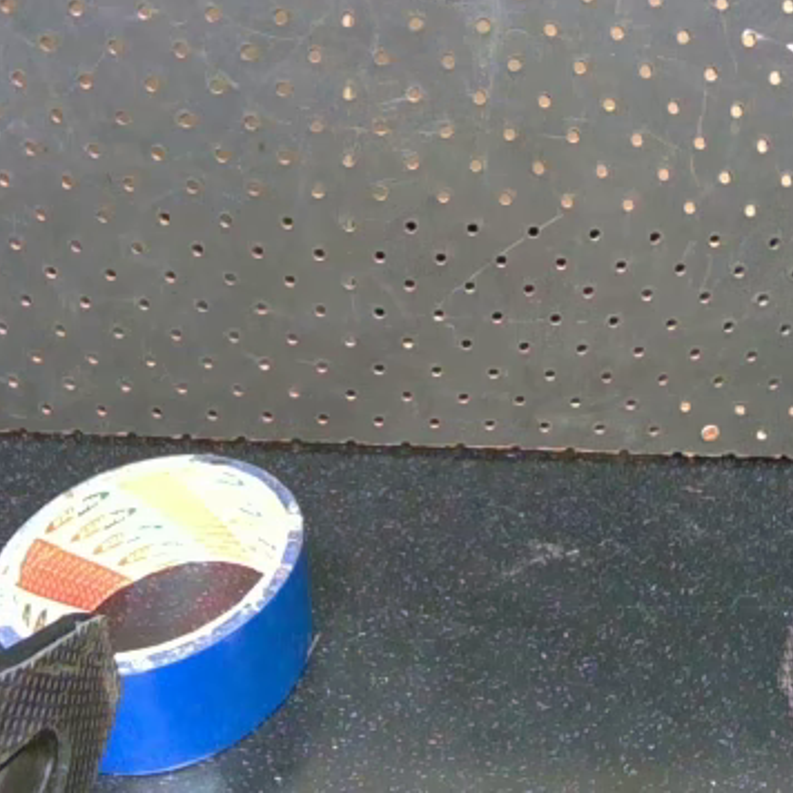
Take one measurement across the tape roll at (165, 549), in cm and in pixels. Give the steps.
Physical span ≈ 9.6 cm
Edges: (78, 485), (266, 717)
Span in the image = √((266 - 78)² + (717 - 485)²) = 299 px
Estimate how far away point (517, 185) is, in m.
0.30
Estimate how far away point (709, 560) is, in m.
0.29
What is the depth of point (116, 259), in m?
0.31
